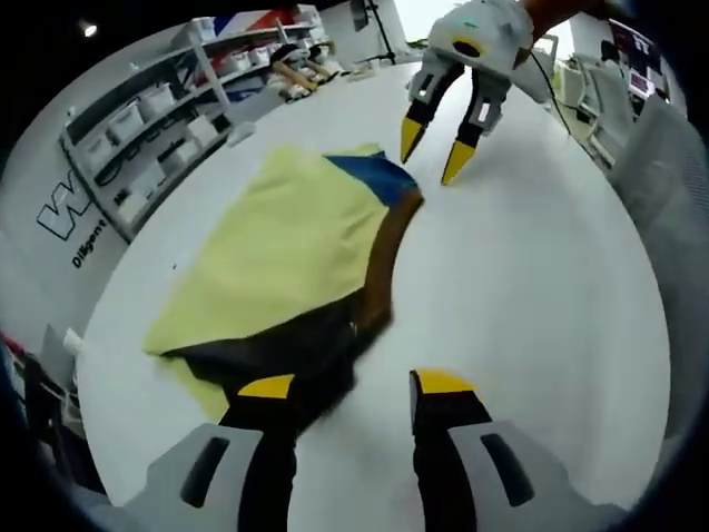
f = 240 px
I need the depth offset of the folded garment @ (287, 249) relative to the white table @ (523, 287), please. 7.5 cm
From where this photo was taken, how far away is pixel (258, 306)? 17.1 cm
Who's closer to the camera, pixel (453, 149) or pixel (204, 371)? Pixel (204, 371)
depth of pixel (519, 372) 10.1 cm
